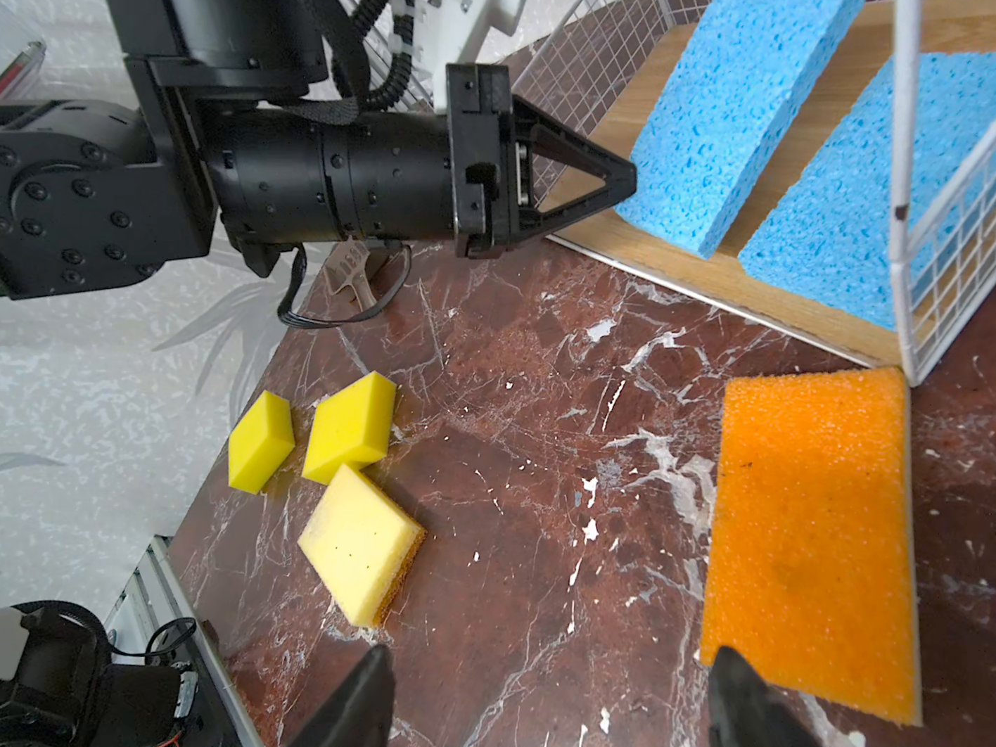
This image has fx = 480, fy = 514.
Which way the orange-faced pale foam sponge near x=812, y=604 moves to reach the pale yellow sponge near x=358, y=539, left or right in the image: left.
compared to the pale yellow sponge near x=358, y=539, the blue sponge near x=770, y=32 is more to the right in this shot.
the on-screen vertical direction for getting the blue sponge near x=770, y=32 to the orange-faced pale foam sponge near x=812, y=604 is down
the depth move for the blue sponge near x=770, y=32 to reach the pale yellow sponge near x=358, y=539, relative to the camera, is farther
